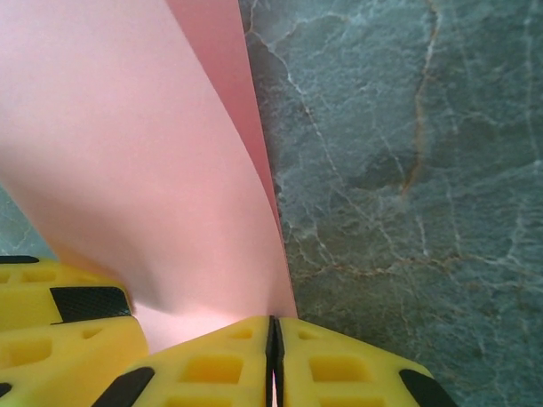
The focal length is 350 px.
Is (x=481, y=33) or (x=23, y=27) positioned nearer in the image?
(x=481, y=33)

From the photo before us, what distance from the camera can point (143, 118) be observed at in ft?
0.287

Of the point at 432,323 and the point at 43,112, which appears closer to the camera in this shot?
the point at 432,323

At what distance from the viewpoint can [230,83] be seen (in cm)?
7.4

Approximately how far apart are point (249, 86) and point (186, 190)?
0.032m

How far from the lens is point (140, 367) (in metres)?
0.064

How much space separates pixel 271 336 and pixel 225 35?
0.065 m

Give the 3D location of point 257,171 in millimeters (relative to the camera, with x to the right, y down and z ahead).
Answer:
(-3, -7, 79)

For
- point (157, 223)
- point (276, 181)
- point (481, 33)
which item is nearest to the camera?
point (481, 33)

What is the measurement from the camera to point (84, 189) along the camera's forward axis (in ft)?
0.366

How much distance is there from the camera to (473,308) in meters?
0.066

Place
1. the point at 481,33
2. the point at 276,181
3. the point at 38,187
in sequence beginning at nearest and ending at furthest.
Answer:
the point at 481,33, the point at 276,181, the point at 38,187

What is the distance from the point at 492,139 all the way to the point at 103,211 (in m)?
0.105

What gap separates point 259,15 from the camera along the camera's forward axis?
0.067 metres

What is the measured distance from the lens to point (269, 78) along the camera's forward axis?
0.070 meters

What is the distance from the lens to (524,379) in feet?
0.214

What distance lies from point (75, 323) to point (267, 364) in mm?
59

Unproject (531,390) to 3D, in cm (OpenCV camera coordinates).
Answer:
(5.0, 3.6, 6.5)

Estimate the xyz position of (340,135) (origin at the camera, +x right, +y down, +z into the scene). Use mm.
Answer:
(13, -13, 67)

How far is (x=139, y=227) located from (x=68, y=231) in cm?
4.0

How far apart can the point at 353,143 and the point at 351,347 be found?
4.2cm

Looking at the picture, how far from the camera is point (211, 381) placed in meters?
0.072

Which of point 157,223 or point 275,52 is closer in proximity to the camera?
point 275,52
